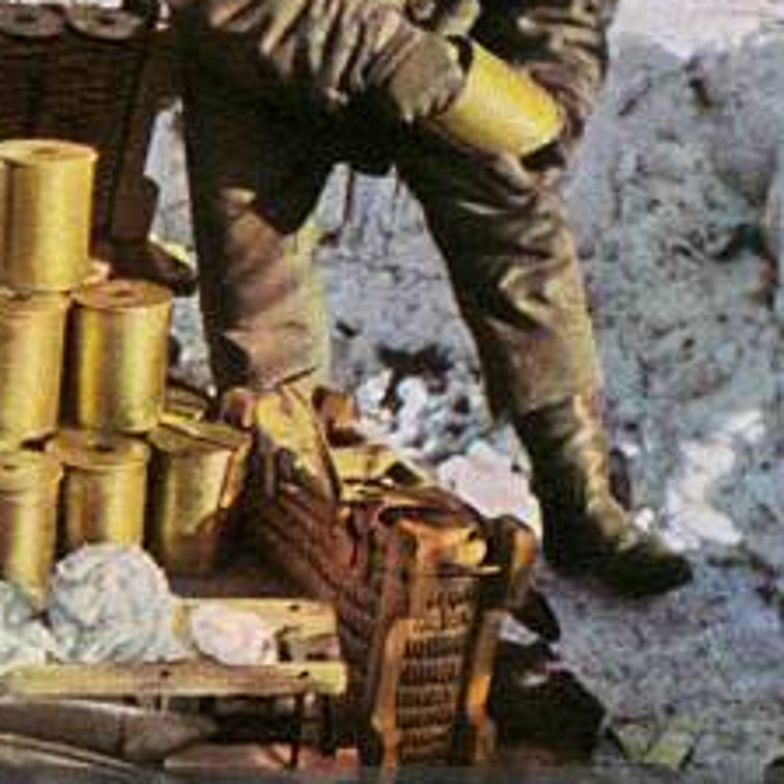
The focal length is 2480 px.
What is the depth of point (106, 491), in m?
4.512
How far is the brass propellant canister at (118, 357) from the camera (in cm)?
450.8
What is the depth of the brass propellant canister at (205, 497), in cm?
457.4
